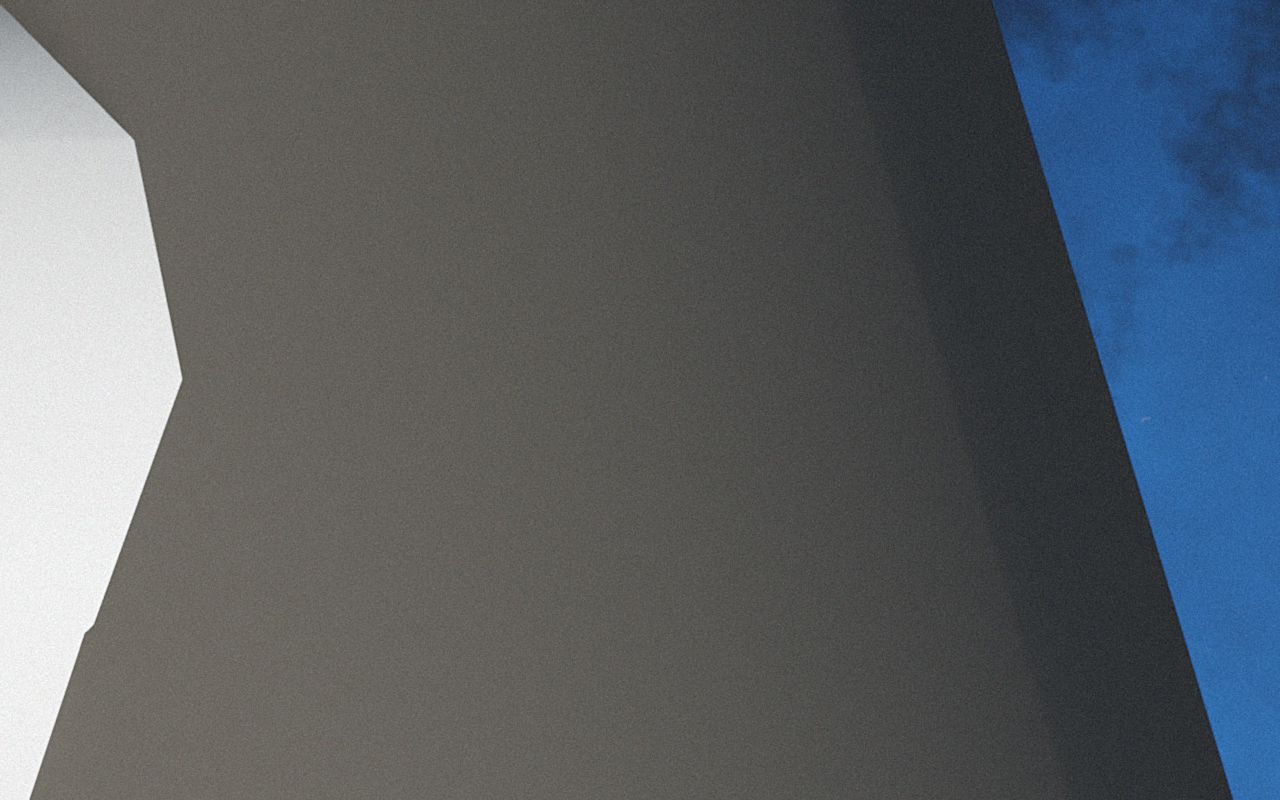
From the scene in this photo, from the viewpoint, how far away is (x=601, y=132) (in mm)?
192

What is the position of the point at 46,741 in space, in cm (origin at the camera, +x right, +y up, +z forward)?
(-4.6, -2.6, 20.2)

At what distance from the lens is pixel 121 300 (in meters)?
0.19

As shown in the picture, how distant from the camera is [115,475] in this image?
0.19 metres

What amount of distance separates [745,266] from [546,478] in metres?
0.02

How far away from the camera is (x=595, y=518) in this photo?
186 mm

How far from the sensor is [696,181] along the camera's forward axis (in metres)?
0.19

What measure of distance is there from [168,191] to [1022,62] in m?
0.47

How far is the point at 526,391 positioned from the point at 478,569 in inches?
0.52

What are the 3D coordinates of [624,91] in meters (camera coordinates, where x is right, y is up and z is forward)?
(-0.001, 0.023, 0.193)

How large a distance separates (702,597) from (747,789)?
0.01m

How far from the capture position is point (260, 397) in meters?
0.19

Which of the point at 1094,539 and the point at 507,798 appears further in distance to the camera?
the point at 1094,539

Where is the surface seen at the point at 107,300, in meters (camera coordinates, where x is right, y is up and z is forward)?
(-0.039, 0.007, 0.193)

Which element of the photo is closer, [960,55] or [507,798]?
[507,798]

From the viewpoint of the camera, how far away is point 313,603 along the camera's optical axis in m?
0.19

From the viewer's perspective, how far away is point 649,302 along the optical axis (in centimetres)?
18.9

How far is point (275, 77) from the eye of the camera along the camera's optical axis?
0.631 ft

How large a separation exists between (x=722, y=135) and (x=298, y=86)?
3.2cm

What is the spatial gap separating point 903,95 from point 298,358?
2.11 inches
